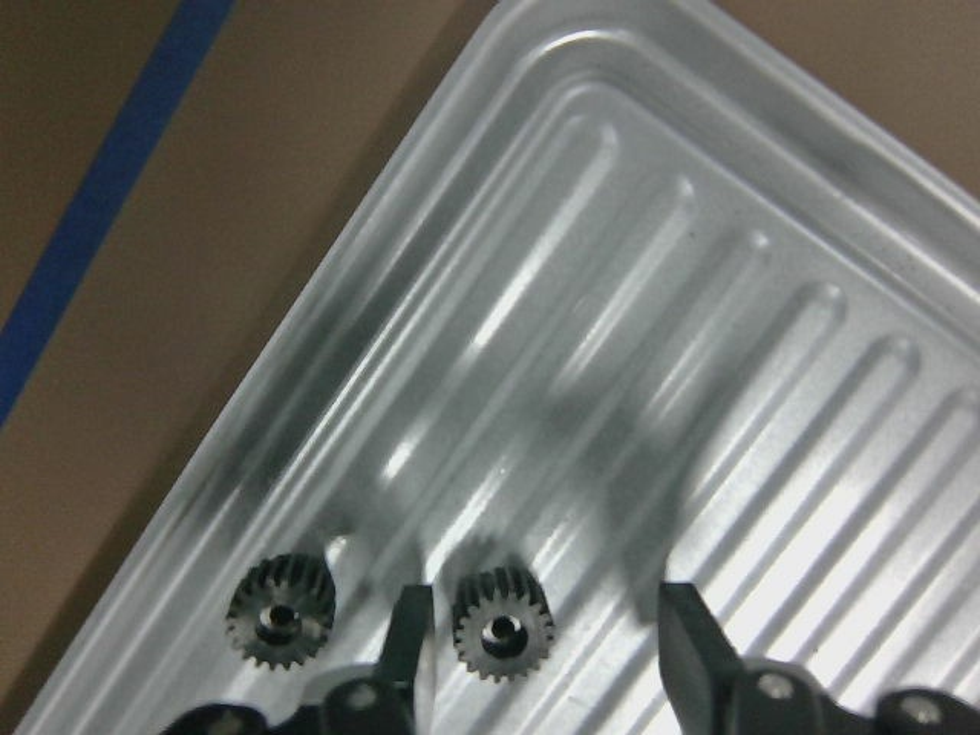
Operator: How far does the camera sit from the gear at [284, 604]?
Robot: 146 mm
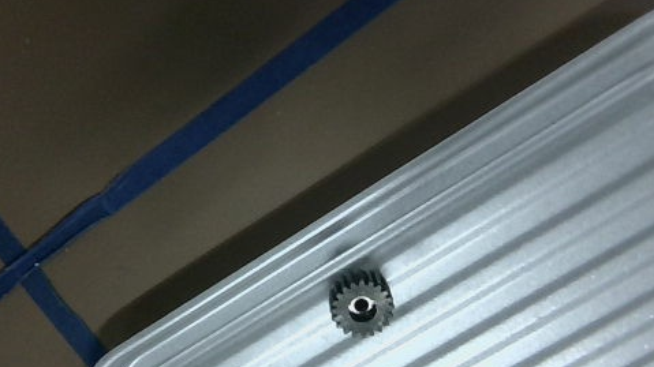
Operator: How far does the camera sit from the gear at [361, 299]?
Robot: 216 mm
